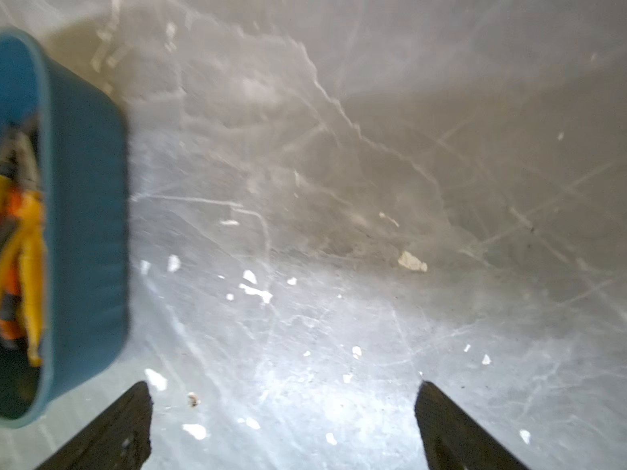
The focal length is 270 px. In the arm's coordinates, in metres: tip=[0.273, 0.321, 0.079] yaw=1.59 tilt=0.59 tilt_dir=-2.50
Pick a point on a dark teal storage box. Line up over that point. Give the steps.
Dark teal storage box: at (2, 81)
Spot straight below the gripper: (326, 329)
Gap right in the image ≈ -0.255 m
Gap up in the image ≈ 0.172 m
Image right, in the arm's axes = (cos(yaw), sin(yaw)) = (cos(1.59), sin(1.59)) = (-0.019, 1.000)
Image up, in the arm's axes = (-sin(yaw), cos(yaw)) = (-1.000, -0.019)
Move = gap right × image right + gap up × image up = -0.255 × (-0.019, 1.000) + 0.172 × (-1.000, -0.019) = (-0.167, -0.258) m
New position = tip + move = (0.273, 0.321) + (-0.167, -0.258) = (0.106, 0.063) m
Distance to move = √((-0.167)² + (-0.258)²) = 0.307 m
Lined up already (within 0.02 m)? 0.307 ≥ 0.02, so no
